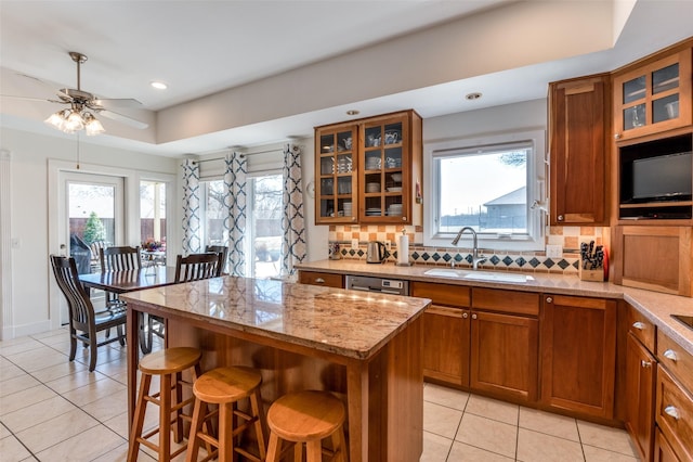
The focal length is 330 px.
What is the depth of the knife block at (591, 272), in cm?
241.6
